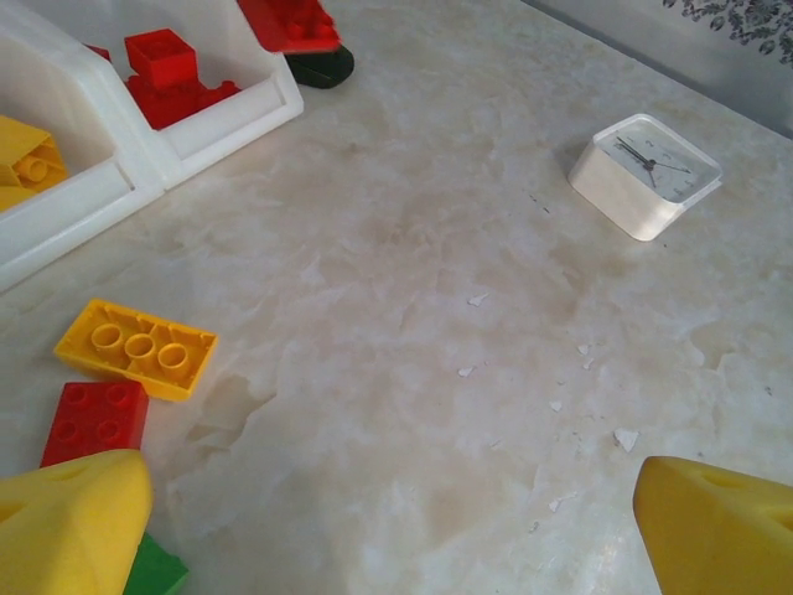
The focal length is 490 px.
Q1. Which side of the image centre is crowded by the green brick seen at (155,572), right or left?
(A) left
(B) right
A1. (A)

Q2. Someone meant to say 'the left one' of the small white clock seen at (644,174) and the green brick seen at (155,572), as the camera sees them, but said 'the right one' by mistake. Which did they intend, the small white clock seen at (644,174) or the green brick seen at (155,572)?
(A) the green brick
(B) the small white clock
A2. (A)

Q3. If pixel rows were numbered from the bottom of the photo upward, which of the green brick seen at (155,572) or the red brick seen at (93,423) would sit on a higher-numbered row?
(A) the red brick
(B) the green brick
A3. (A)

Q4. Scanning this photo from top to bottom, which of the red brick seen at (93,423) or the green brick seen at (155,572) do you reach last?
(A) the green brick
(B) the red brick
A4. (A)

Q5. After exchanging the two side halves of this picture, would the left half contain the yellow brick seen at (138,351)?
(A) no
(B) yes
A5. (A)

